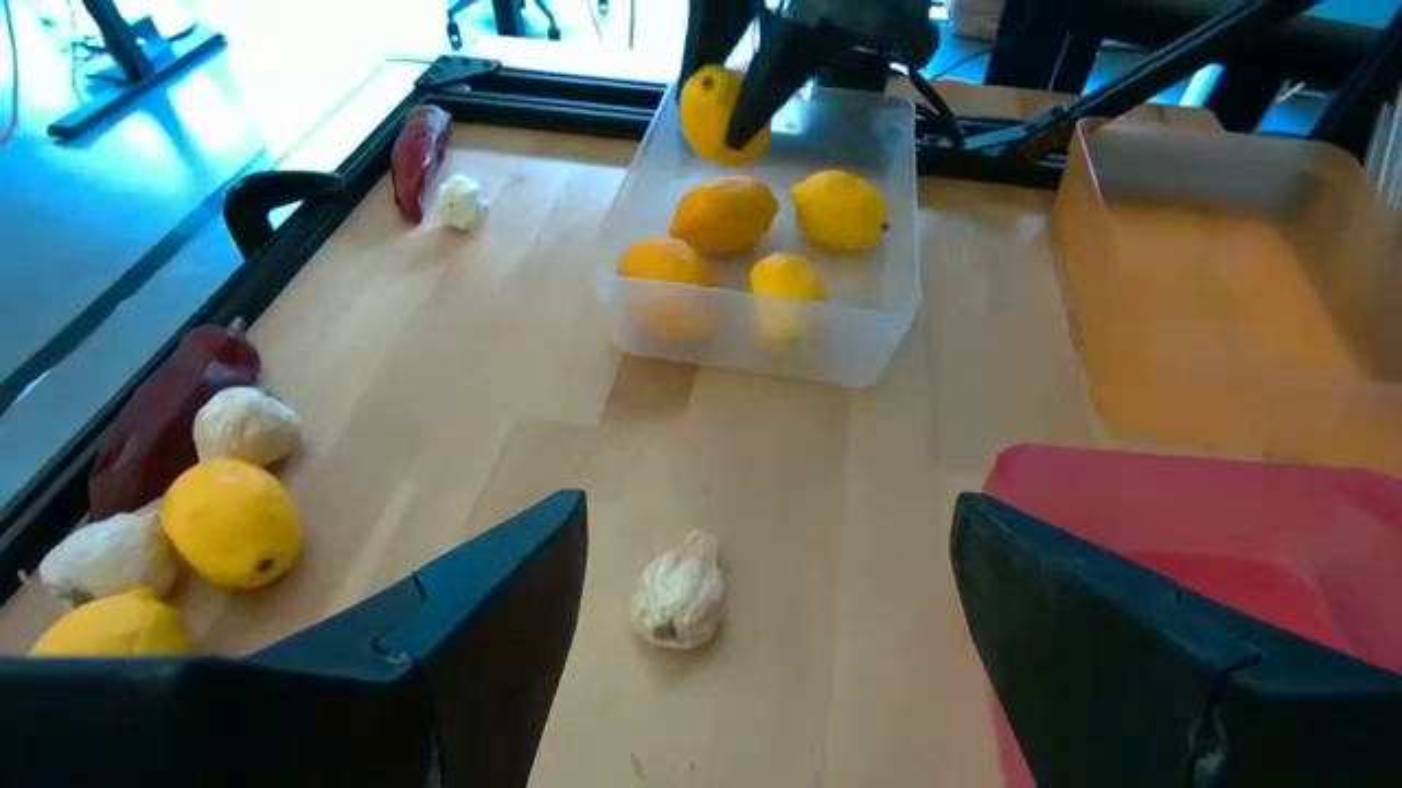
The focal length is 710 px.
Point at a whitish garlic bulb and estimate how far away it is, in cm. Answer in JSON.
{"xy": [680, 598], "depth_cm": 29.7}
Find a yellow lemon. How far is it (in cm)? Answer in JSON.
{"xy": [713, 86], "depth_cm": 39.2}
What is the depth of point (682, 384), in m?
0.424
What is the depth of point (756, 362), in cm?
42.4
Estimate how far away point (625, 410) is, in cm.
41.0
